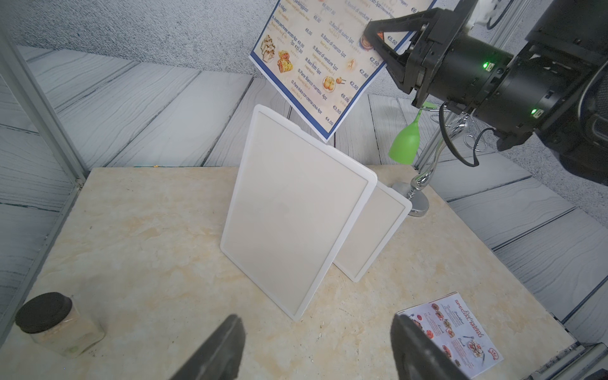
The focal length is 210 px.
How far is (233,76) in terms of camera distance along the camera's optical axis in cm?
52.6

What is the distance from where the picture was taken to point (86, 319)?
0.280 metres

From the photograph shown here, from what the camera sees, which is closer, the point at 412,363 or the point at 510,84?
the point at 412,363

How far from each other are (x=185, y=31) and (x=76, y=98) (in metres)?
0.257

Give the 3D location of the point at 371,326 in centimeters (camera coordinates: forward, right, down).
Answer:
(43.2, 12.3, 23.8)

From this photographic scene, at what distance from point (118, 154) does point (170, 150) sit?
11.0 cm

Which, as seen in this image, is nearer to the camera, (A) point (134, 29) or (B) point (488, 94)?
(B) point (488, 94)

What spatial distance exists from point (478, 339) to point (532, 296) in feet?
0.913

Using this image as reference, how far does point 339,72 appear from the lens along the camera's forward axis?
0.885 feet

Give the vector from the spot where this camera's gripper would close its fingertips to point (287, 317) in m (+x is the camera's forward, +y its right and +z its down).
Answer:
(0.307, -0.045, 0.156)

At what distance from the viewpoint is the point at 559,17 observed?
6.51 inches

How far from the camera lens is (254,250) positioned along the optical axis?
397mm

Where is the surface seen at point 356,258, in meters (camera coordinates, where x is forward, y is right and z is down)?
(0.471, 0.099, 0.119)

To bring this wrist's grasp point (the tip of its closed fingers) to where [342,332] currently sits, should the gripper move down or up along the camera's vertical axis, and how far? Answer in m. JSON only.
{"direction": "down", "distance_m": 0.187}

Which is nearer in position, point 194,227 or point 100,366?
point 100,366

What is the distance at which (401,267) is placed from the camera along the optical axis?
0.551 metres

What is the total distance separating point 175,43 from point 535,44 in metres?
0.585

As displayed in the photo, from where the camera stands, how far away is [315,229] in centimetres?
32.9

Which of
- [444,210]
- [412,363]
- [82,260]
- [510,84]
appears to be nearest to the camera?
[412,363]

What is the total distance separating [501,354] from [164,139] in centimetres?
91.7

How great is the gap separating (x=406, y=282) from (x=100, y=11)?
812 mm

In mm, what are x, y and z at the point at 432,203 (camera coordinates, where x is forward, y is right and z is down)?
(783, 447, 8)

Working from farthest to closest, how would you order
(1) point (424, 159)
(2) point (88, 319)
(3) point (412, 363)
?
(1) point (424, 159)
(2) point (88, 319)
(3) point (412, 363)

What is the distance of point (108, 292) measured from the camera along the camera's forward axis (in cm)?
35.1

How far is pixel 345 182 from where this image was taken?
0.957 feet

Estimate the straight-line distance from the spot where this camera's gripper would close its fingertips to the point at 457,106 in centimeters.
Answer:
23.5

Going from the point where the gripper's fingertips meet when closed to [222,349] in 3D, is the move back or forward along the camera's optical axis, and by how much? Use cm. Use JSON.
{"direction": "back", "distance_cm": 2.2}
